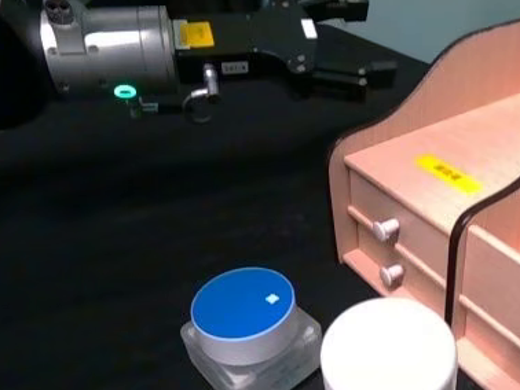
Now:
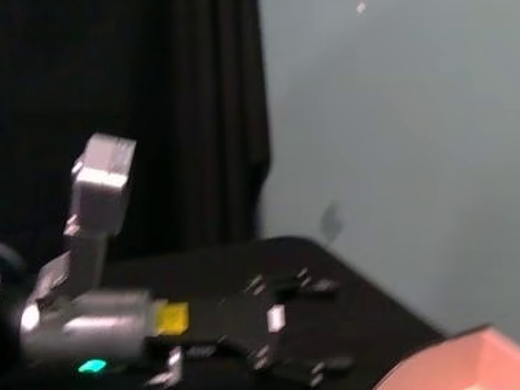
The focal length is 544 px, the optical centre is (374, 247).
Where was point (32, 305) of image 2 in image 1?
[44, 19]
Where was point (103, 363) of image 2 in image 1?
[134, 90]
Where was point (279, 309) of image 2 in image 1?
[310, 23]
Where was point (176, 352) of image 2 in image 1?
[208, 68]
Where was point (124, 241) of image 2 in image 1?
hidden
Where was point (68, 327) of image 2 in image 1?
[89, 41]
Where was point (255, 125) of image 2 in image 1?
out of view
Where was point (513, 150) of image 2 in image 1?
out of view
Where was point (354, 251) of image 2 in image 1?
[376, 24]
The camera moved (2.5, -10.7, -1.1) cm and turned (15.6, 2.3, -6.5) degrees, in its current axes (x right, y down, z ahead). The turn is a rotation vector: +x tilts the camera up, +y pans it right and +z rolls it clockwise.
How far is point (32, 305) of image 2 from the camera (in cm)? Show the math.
Match in image 1: (44, 19)
Lens distortion: small
Without the rotation = (44, 19) rotated by (-15.6, -2.3, 6.5) degrees = (60, 141)
Parallax in y = 141 - 305 = -164 px
Pixels from centre = 141 - 247 = -106 px
Depth = (focal length * move down - pixels from centre * move ahead) / parallax = (544 * (-10.7) - (-106) * (-1.1)) / (-164) = (-5820.8 - 116.6) / (-164) = -5937.4 / (-164) = 36.2 cm
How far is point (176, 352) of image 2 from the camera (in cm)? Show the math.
Match in image 1: (208, 68)
Lens distortion: small
Without the rotation = (208, 68) rotated by (-15.6, -2.3, 6.5) degrees = (206, 203)
Parallax in y = 203 - 352 = -149 px
Pixels from centre = 203 - 247 = -44 px
Depth = (focal length * move down - pixels from centre * move ahead) / parallax = (544 * (-10.7) - (-44) * (-1.1)) / (-149) = (-5820.8 - 48.4) / (-149) = -5869.2 / (-149) = 39.4 cm
